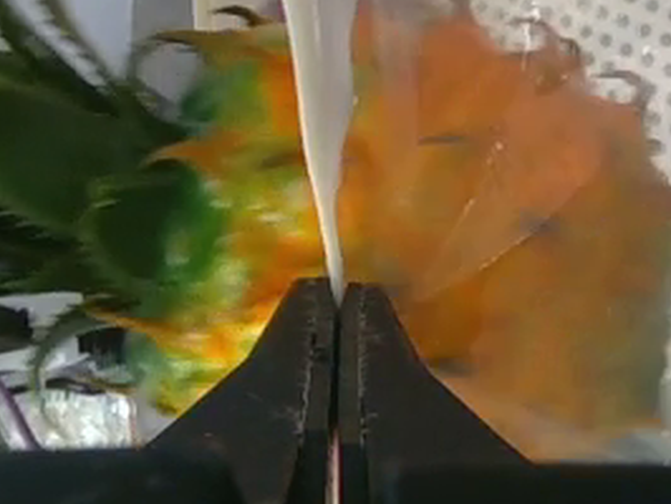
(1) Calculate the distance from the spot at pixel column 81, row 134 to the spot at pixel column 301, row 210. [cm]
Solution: 4.1
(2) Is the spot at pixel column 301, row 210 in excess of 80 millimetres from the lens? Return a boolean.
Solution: True
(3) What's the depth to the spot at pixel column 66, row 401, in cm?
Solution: 91.5
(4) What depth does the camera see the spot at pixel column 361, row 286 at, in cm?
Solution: 13.6
